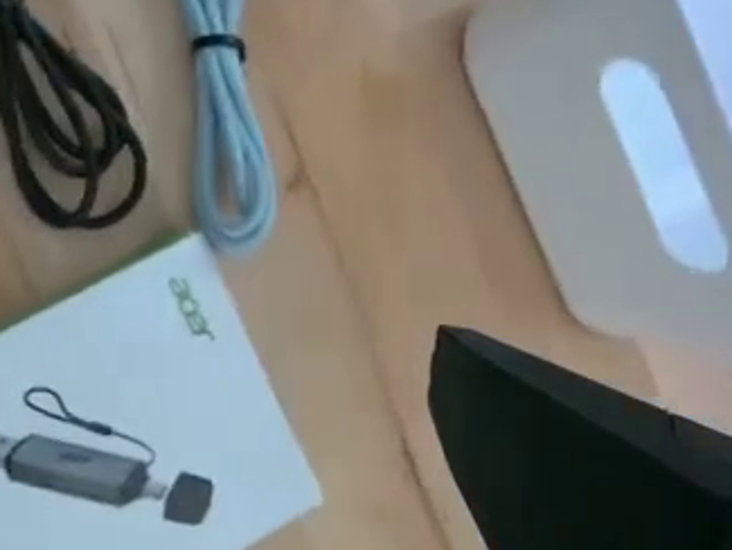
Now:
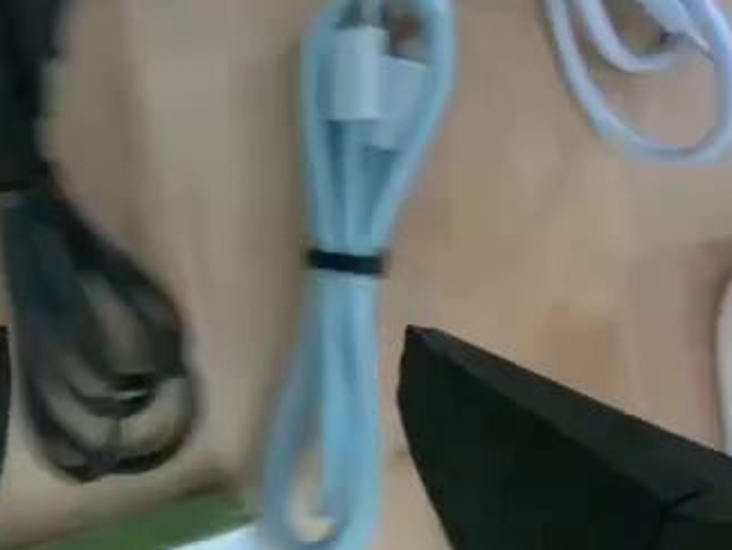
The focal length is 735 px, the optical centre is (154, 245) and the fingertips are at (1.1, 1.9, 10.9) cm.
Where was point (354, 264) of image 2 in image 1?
[223, 41]
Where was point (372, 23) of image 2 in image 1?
out of view
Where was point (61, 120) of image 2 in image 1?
out of view
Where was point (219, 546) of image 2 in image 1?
[178, 249]
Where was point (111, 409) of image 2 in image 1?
[80, 172]
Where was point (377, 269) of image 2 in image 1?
[238, 47]
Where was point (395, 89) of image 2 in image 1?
out of view
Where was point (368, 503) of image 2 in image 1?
[268, 198]
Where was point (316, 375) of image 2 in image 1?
[217, 115]
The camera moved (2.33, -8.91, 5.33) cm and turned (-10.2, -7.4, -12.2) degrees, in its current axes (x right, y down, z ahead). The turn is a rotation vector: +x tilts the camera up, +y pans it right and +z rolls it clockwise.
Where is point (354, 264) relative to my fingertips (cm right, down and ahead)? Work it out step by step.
In image 1: (223, 41)
Lens distortion: small
Without the rotation = (223, 41) rotated by (10.2, 7.4, 12.2) degrees = (389, -83)
Parallax in y = -83 − 264 = -347 px
Pixels from centre = -83 − 245 = -328 px
Depth = (focal length × move down − pixels from centre × move ahead) ÷ parallax = (735 × (-8.91) − (-328) × 5.33) ÷ (-347) = (-6548.85 − (-1748.24)) ÷ (-347) = -4800.61 ÷ (-347) = 13.8 cm
Right of the camera = (x − centre x) × depth ÷ focal length = (354 − 154) × 13.8 ÷ 735 = 3.8 cm
Down from the camera = (y − centre y) × depth ÷ focal length = (264 − 245) × 13.8 ÷ 735 = 0.4 cm
From the fingertips = (right, down, depth) − fingertips = (3.8, 0.4, 13.8) − (1.1, 1.9, 10.9) = (2.7, -1.5, 2.9) cm
Between the fingers? no
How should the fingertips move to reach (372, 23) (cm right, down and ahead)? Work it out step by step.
In image 1: out of view, so can't triangulate
Depth by eye ≈ 13.4 cm
Right of the camera = (x − centre x) × depth ÷ focal length = (372 − 154) × 13.4 ÷ 735 = 4.0 cm
Down from the camera = (y − centre y) × depth ÷ focal length = (23 − 245) × 13.4 ÷ 735 = -4.0 cm
From the fingertips = (right, down, depth) − fingertips = (4.0, -4.0, 13.4) − (1.1, 1.9, 10.9) = (2.9, -5.9, 2.5) cm
Between the fingers? no
